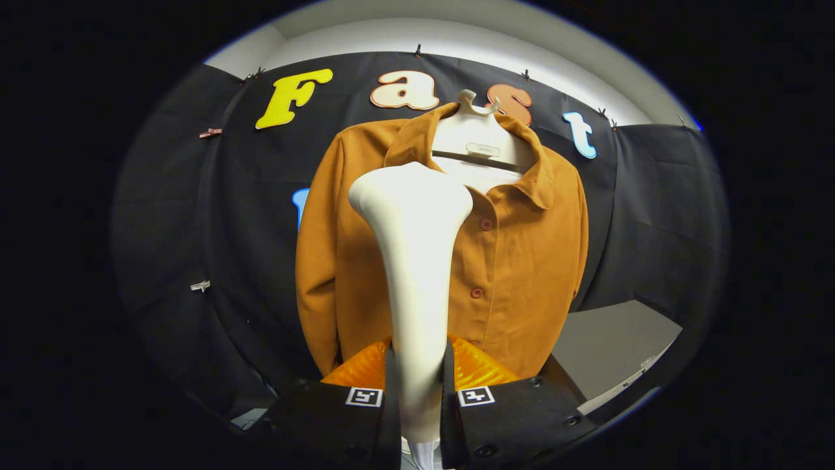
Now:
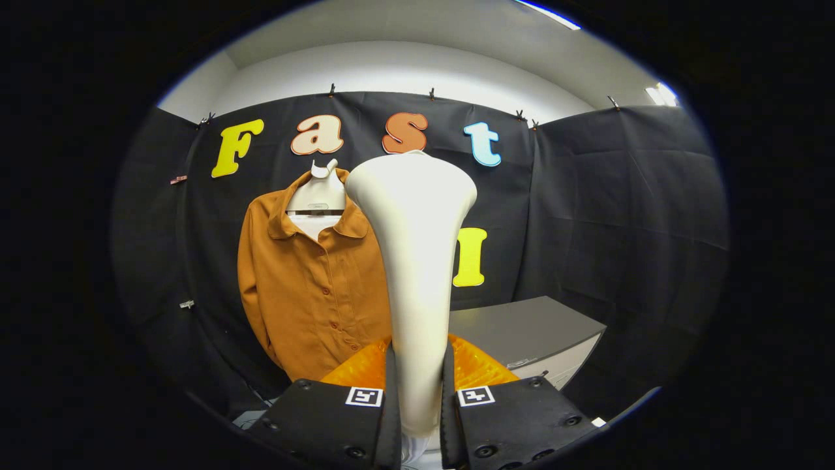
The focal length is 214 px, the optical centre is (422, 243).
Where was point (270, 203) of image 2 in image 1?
[387, 133]
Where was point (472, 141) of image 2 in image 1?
[572, 129]
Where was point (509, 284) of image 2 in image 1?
[585, 285]
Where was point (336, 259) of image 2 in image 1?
[505, 239]
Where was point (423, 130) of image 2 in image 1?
[527, 107]
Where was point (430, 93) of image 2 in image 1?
[524, 73]
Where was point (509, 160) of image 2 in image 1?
[601, 156]
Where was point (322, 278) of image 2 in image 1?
[478, 270]
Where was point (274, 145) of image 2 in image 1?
[346, 95]
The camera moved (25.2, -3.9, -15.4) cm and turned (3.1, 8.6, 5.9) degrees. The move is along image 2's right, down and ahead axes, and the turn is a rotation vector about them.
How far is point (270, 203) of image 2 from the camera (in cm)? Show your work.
In image 1: (387, 133)
Lens distortion: too large to triangulate
Depth ≈ 39.4 cm
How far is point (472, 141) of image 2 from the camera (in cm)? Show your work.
In image 1: (572, 129)
Lens distortion: too large to triangulate
Depth ≈ 90.5 cm
